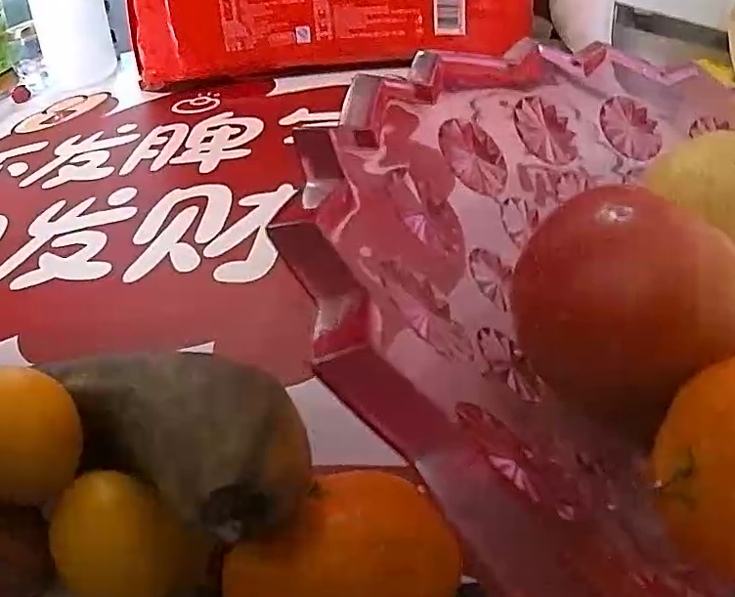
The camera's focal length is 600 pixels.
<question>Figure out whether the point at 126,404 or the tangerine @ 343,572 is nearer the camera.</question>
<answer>tangerine @ 343,572</answer>
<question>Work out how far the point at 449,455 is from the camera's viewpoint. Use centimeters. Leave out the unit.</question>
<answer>7.3</answer>
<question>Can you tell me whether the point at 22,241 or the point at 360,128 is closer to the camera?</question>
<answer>point at 360,128</answer>
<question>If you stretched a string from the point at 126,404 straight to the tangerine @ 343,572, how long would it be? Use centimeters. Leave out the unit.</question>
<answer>5.6</answer>
